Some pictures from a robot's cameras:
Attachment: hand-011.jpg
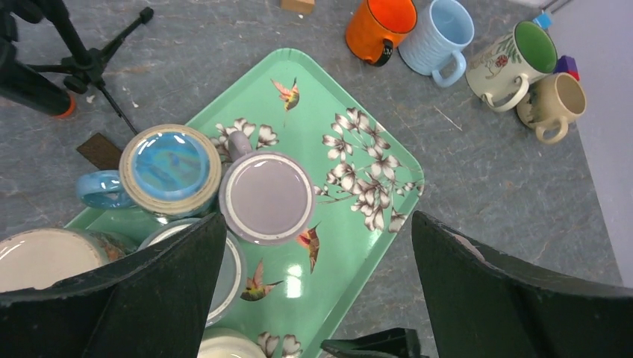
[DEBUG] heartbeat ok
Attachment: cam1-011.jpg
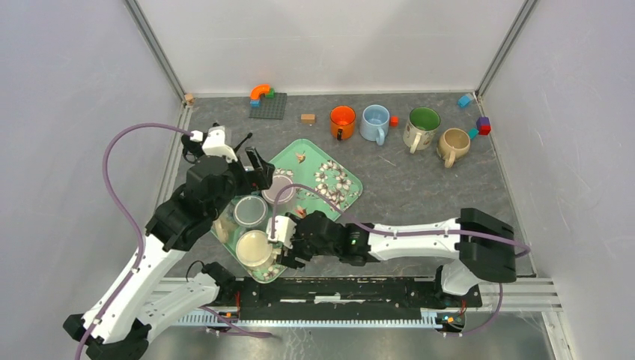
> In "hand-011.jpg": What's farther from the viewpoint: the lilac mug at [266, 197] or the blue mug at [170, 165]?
The lilac mug
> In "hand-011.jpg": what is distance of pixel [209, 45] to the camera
45.0 cm
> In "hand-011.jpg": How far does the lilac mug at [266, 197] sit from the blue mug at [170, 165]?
9.9 cm
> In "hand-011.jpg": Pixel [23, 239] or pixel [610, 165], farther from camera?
Pixel [610, 165]
